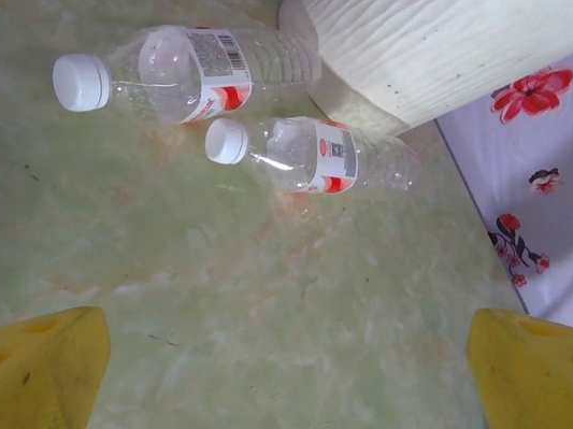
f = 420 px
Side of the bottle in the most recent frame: left.
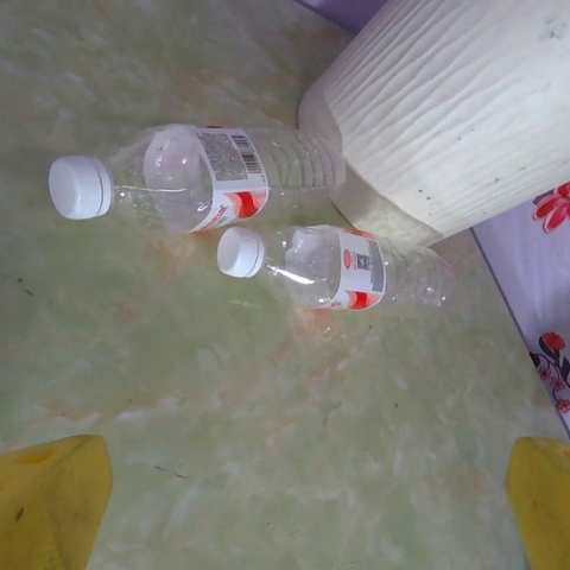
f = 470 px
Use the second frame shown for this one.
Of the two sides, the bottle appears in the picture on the left.
